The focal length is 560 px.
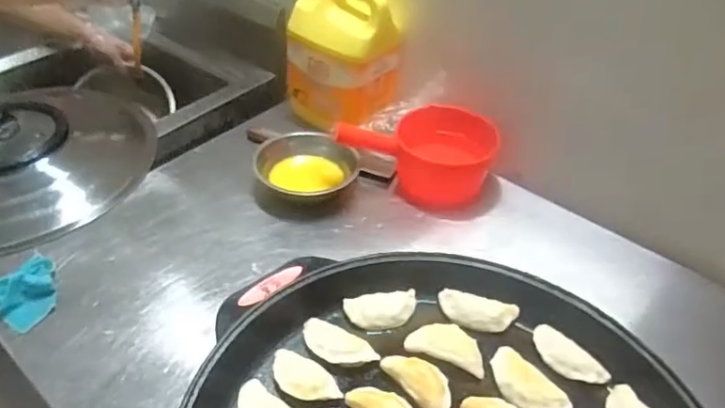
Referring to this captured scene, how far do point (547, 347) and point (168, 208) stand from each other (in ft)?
2.103

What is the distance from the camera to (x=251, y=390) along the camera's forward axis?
2.038 feet

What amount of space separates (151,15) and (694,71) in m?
1.221

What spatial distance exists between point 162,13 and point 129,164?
0.622m

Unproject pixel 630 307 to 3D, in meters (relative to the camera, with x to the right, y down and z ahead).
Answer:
(0.386, 0.153, 0.834)

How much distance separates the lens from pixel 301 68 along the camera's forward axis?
3.522 feet

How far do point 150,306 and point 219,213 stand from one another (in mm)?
227

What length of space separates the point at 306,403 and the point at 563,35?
97.2 cm

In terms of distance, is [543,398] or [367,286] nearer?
[543,398]

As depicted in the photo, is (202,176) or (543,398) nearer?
(543,398)

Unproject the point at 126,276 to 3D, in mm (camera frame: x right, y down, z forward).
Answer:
(-350, 108, 801)

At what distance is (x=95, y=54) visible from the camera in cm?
134.0

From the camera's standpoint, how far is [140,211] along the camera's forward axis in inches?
36.85

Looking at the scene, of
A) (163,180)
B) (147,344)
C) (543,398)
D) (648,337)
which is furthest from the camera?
(163,180)

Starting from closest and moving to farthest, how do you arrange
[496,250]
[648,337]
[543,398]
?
[543,398]
[648,337]
[496,250]

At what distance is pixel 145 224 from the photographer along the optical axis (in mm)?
906

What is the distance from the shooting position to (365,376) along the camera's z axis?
2.172 ft

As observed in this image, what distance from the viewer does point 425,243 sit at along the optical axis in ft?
2.976

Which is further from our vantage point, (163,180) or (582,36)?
(582,36)

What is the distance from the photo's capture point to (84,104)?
126.5cm

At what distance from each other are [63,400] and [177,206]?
1.288 ft

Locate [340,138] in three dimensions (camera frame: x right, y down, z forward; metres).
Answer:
(-0.039, -0.106, 0.936)

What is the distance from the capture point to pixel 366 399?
0.628 meters
